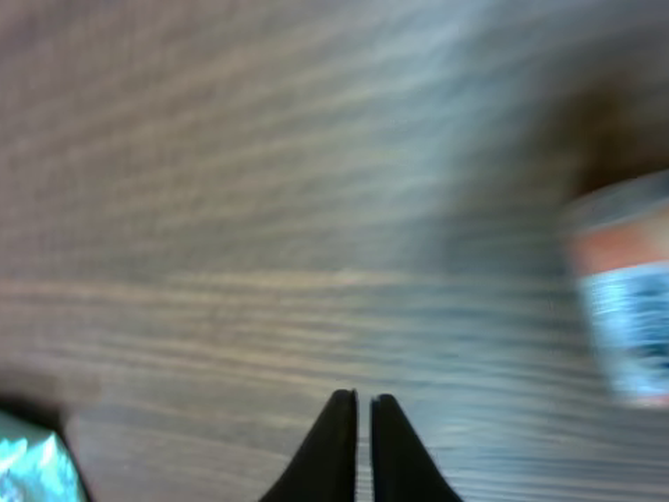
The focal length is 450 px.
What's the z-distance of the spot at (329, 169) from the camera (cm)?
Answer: About 13.9 cm.
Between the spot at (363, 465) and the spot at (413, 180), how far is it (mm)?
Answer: About 120 mm.
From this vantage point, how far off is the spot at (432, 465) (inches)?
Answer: About 2.5 in.
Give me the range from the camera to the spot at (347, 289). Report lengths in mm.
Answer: About 153 mm.
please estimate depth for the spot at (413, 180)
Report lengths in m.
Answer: About 0.130 m.
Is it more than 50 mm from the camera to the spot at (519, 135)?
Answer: Yep.
